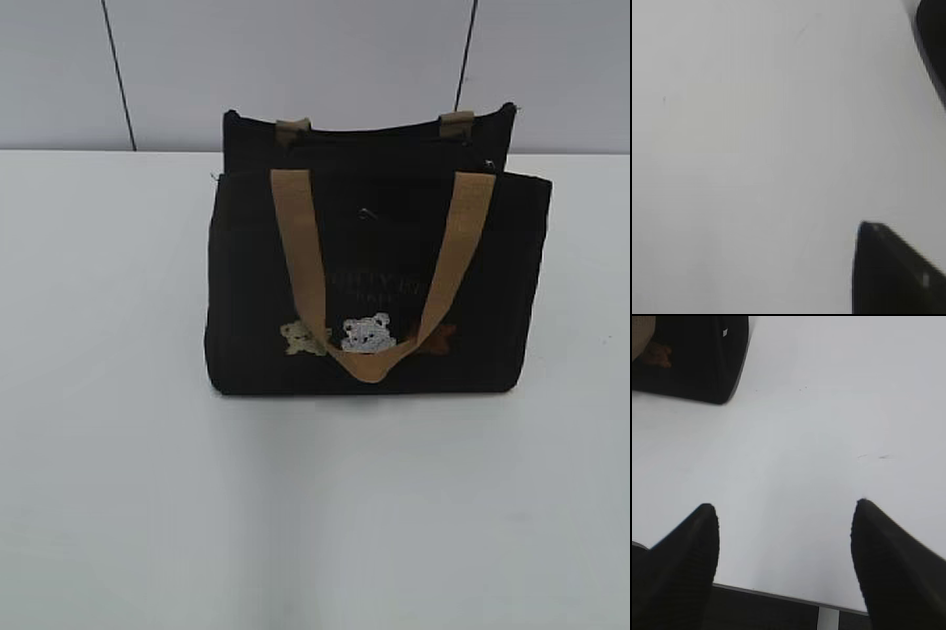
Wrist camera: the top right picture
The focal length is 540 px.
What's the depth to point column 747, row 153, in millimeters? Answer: Roughly 417 mm
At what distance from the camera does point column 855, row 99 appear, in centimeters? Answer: Roughly 47.2 cm
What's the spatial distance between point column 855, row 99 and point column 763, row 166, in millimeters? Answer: Roughly 114 mm
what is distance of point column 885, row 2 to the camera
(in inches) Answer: Roughly 22.5 in
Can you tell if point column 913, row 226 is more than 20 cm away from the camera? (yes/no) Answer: Yes
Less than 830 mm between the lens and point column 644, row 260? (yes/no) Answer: Yes
